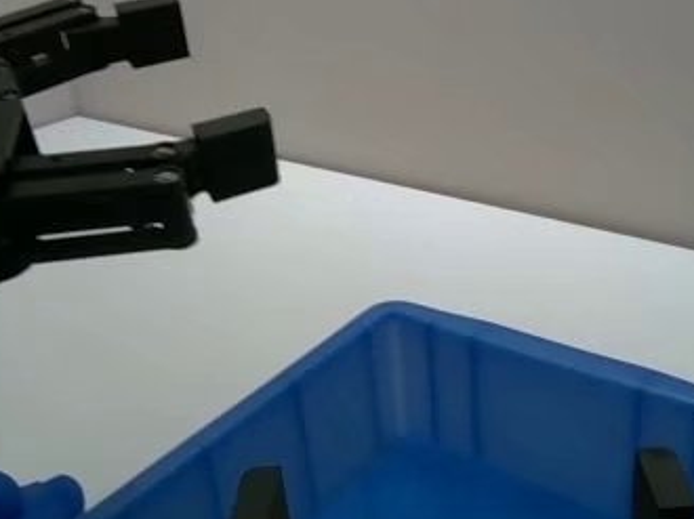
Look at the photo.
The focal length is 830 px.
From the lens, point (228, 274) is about fifty-seven centimetres away.
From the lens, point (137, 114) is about eighty-five centimetres away.
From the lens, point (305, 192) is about sixty-seven centimetres away.
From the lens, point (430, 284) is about fifty-three centimetres away.
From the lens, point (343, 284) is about fifty-four centimetres away.
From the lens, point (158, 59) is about twenty-six centimetres away.
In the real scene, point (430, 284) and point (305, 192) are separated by eighteen centimetres, point to point.
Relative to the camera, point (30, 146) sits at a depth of twenty-one centimetres.
